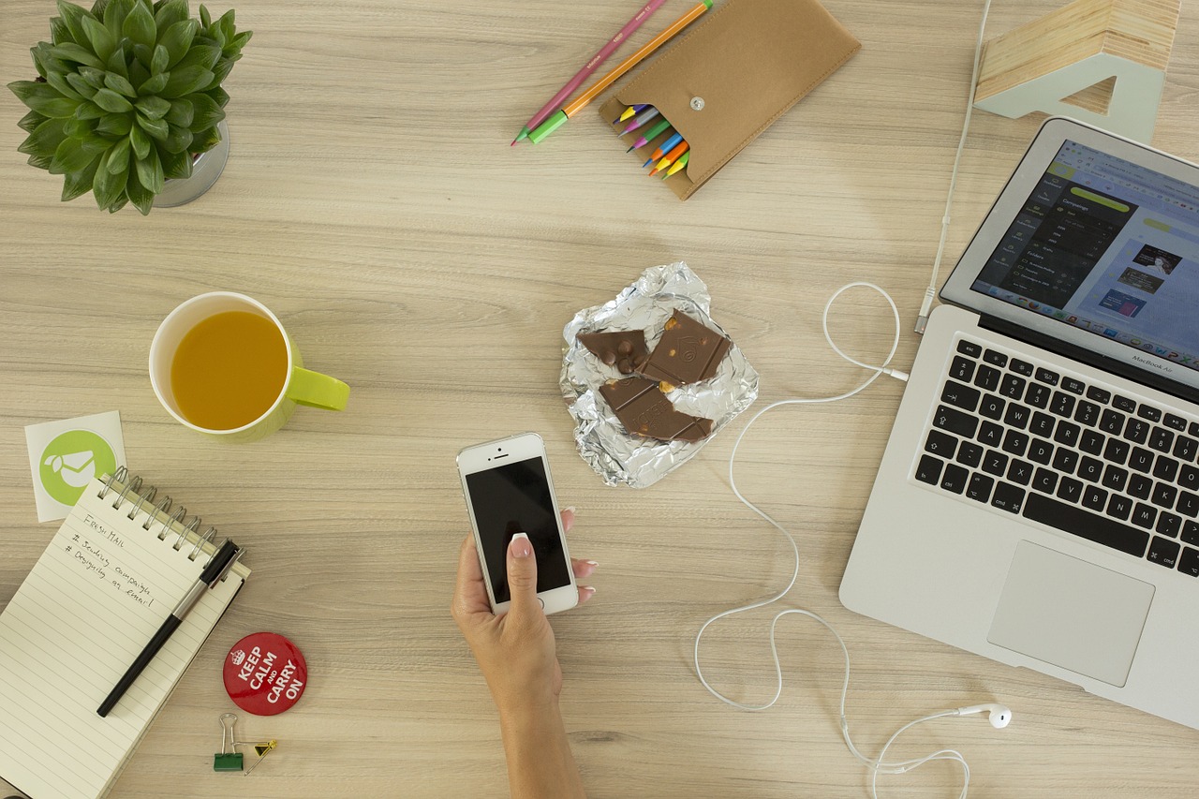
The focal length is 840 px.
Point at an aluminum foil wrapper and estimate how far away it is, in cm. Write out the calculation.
Position in the image: (688, 398)
Edges: (615, 485), (680, 261)
Size in pixels = √((680 - 615)² + (485 - 261)²) = 233 px
Actual size ≈ 16.9 cm
Distance from the camera = focal length × actual size / size in pixels = 840 × 16.9 / 233 = 60.9 cm
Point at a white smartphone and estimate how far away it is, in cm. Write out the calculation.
Position in the image: (516, 510)
Edges: (495, 443), (547, 611)
Size in pixels = √((547 - 495)² + (611 - 443)²) = 176 px
Actual size ≈ 12.0 cm
Distance from the camera = focal length × actual size / size in pixels = 840 × 12.0 / 176 = 57.3 cm
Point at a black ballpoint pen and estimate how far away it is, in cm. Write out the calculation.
Position in the image: (172, 622)
Edges: (99, 715), (235, 543)
Size in pixels = √((235 - 99)² + (715 - 543)²) = 219 px
Actual size ≈ 14.8 cm
Distance from the camera = focal length × actual size / size in pixels = 840 × 14.8 / 219 = 56.8 cm
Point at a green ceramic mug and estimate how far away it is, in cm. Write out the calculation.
Position in the image: (287, 376)
Edges: (155, 334), (342, 409)
Size in pixels = √((342 - 155)² + (409 - 334)²) = 201 px
Actual size ≈ 12.9 cm
Distance from the camera = focal length × actual size / size in pixels = 840 × 12.9 / 201 = 53.9 cm
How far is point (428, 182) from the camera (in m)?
0.635
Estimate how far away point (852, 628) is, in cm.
61.6
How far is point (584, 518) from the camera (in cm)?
61.4
